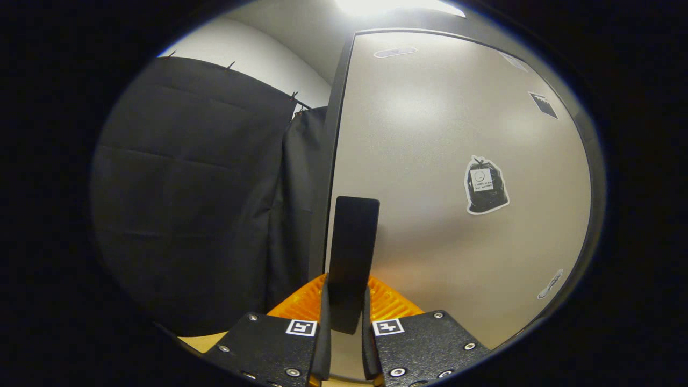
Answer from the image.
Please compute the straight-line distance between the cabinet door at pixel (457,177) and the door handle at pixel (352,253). 4.4in
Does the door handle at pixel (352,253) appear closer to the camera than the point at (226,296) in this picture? Yes
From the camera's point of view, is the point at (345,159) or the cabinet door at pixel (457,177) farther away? The point at (345,159)
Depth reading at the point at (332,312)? 4.3in
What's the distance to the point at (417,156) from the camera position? 5.4in
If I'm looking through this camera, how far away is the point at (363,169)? 6.1in
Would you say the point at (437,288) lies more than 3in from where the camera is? Yes
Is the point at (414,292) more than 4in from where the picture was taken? Yes
